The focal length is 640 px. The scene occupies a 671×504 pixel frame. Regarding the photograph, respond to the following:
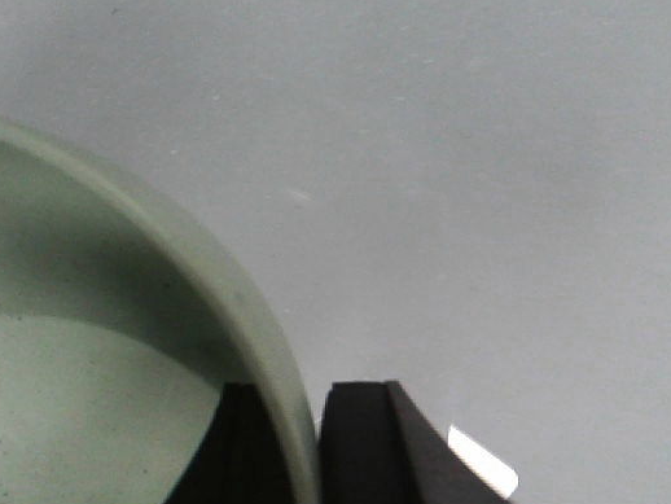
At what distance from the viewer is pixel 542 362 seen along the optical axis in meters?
0.205

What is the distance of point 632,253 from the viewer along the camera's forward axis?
0.662 feet

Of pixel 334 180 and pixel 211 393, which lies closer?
pixel 211 393

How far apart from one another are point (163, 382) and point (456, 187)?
0.110 metres

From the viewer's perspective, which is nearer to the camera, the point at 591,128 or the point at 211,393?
the point at 211,393

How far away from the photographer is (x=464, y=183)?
0.205 meters

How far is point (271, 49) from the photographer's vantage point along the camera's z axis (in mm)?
208

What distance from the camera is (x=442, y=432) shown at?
0.685 feet

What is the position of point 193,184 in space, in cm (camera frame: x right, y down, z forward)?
(-4.7, -2.2, 21.1)

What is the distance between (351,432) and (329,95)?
0.134 meters

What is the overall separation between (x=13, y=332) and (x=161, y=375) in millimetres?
35

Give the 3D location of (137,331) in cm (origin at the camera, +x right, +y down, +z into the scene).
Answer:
(-4.6, 1.8, 14.7)

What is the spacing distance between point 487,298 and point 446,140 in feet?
0.170

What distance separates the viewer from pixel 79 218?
138 millimetres

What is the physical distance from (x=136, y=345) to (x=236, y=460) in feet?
0.223

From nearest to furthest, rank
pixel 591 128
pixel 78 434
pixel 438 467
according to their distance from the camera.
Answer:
1. pixel 438 467
2. pixel 78 434
3. pixel 591 128

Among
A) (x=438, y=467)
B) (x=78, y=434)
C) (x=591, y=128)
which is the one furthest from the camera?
(x=591, y=128)

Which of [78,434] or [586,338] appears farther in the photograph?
[586,338]

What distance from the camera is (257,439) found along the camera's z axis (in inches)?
3.68

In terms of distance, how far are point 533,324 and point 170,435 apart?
0.118 meters

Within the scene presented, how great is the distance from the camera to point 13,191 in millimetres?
134

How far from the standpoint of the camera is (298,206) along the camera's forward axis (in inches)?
8.22

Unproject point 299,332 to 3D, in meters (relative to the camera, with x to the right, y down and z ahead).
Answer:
(-0.012, 0.027, 0.211)
